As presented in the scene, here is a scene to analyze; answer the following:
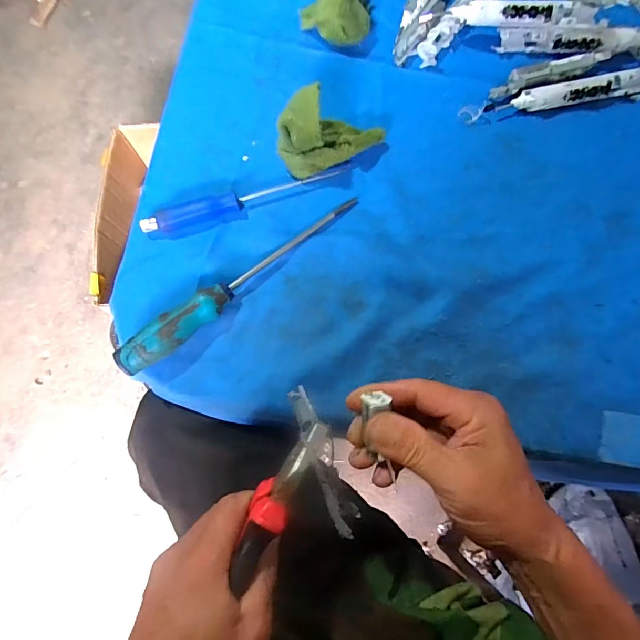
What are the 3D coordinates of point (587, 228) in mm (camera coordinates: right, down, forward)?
(249, -86, 381)

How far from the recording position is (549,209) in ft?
1.272

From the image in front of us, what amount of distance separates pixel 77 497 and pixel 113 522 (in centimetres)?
10.2

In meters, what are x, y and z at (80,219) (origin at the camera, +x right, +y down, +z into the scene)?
(-0.632, -0.265, 1.077)

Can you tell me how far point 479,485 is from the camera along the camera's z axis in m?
0.232

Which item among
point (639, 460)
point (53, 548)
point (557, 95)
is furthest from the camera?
point (53, 548)

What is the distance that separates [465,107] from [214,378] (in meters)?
0.366

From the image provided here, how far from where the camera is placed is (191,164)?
15.76 inches

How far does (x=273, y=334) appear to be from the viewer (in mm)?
361

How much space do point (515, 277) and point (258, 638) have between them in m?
0.337

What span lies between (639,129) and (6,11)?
5.543 feet

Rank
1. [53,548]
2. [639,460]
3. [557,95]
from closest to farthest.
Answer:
[639,460]
[557,95]
[53,548]

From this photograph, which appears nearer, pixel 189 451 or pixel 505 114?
pixel 189 451

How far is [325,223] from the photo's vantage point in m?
0.385

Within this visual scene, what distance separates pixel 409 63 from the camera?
16.82 inches

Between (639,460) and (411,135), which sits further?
(411,135)

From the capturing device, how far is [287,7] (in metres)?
0.441

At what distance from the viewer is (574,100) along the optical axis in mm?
398

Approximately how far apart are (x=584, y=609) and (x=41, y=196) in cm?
139.8

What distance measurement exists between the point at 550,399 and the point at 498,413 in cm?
11.8

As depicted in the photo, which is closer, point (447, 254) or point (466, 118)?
point (447, 254)

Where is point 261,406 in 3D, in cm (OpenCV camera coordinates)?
(-5.0, 7.4, 34.8)

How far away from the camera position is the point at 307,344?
0.358 meters
